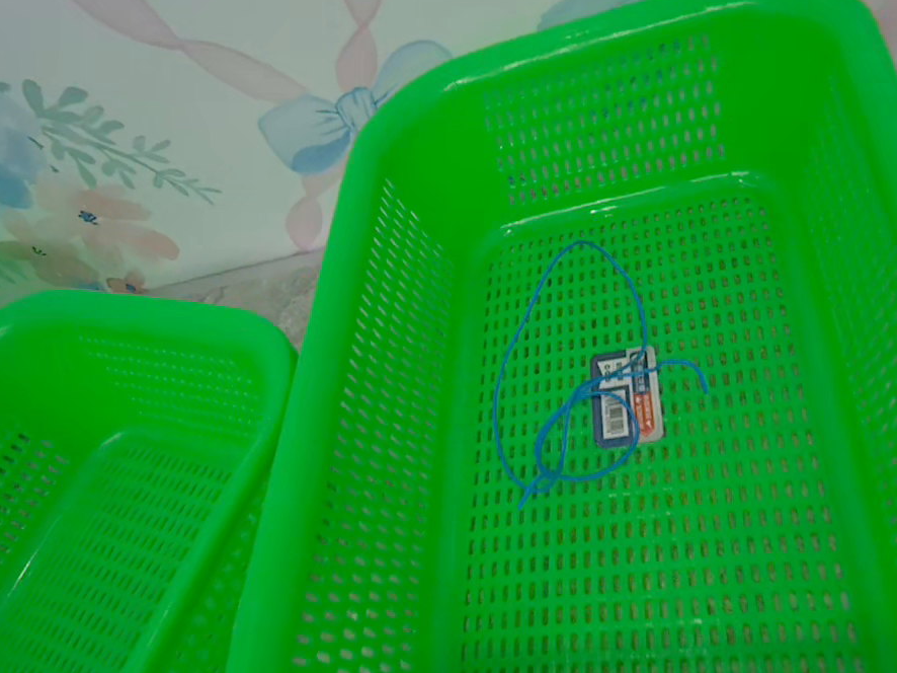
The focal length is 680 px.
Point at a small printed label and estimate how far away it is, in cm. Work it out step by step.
Location: (638, 384)
Edges: (621, 352), (630, 443)
Size in pixels = √((630 − 621)² + (443 − 352)²) = 91 px
Real size ≈ 5.0 cm
Distance = focal length × real size / size in pixels = 680 × 5.0 / 91 = 37.4 cm
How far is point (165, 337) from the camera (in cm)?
35.7
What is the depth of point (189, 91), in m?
0.438
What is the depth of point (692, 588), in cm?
29.9
